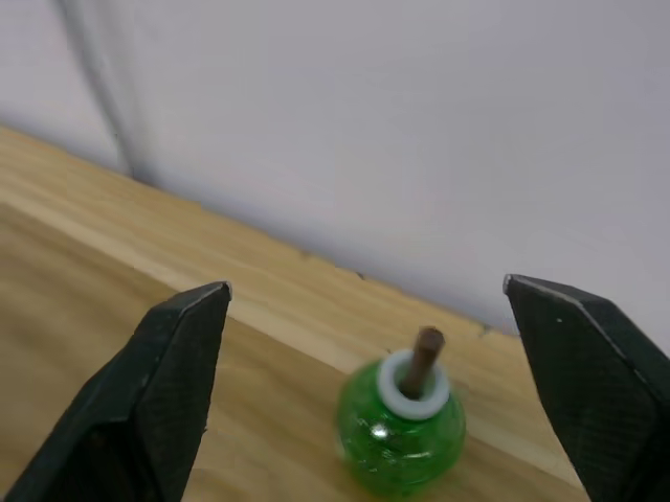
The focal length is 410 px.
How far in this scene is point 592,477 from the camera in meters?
0.07

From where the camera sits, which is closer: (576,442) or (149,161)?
(576,442)

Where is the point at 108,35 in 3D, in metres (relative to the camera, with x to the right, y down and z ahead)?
(-0.161, -0.153, 0.289)

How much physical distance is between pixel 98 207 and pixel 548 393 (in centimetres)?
29.5

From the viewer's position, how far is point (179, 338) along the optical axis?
2.78 inches

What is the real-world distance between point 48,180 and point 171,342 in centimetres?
31.0

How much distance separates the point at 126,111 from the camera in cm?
33.7

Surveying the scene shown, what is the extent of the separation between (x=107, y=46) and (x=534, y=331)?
0.34 m

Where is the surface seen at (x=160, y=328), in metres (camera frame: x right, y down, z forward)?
(-0.030, 0.014, 0.071)

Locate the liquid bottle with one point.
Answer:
[401, 426]

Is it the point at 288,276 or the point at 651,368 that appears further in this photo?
the point at 288,276

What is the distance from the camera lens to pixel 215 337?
0.294ft

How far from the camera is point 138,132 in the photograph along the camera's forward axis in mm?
346

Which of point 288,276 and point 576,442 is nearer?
point 576,442

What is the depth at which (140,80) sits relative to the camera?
0.998ft

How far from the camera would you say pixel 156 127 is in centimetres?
33.2

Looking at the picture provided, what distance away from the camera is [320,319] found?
0.22 meters

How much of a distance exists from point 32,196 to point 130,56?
12.3 centimetres
